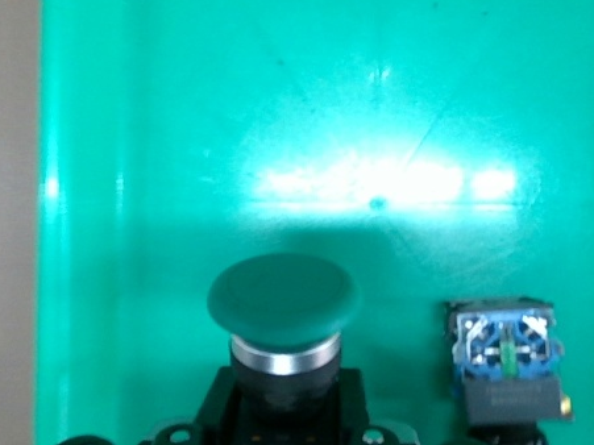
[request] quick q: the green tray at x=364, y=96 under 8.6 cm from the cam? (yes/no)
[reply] no
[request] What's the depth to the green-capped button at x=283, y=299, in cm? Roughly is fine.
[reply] 13 cm
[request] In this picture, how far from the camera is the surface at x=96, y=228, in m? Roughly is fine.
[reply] 0.21 m
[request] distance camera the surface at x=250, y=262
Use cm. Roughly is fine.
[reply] 14 cm
